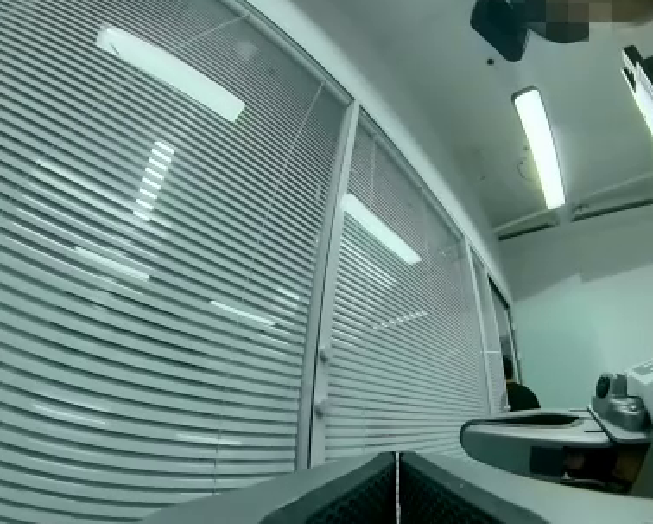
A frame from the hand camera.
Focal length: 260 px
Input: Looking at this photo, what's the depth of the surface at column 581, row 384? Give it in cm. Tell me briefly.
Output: Approximately 131.2 centimetres.
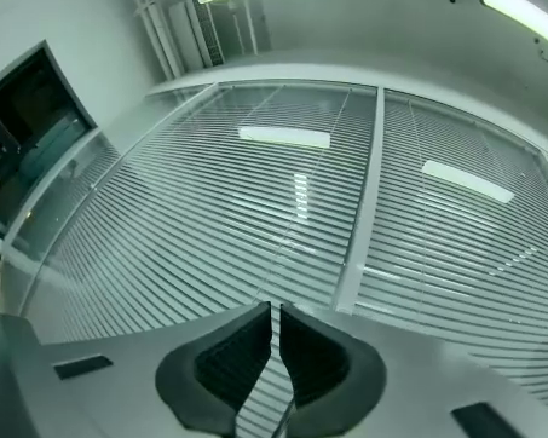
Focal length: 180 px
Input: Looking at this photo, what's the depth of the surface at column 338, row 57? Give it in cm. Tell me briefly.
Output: Approximately 120.2 centimetres.
